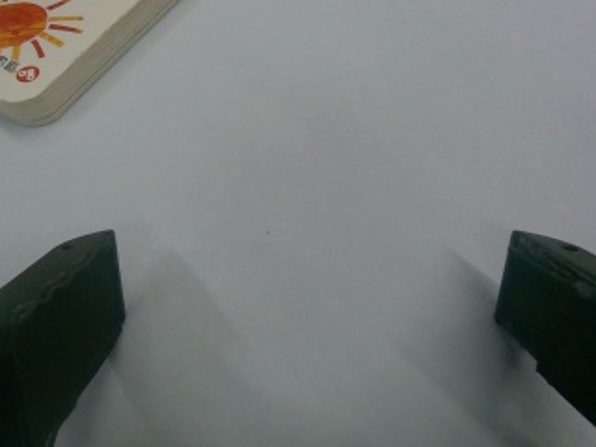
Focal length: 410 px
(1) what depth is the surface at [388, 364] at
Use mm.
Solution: 94 mm
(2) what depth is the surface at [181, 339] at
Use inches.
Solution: 3.7 in
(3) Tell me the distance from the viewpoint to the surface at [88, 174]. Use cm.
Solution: 11.3 cm
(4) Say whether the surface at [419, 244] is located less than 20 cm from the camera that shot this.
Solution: yes
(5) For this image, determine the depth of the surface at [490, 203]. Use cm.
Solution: 11.6 cm
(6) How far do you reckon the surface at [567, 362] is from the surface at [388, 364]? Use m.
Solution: 0.035 m
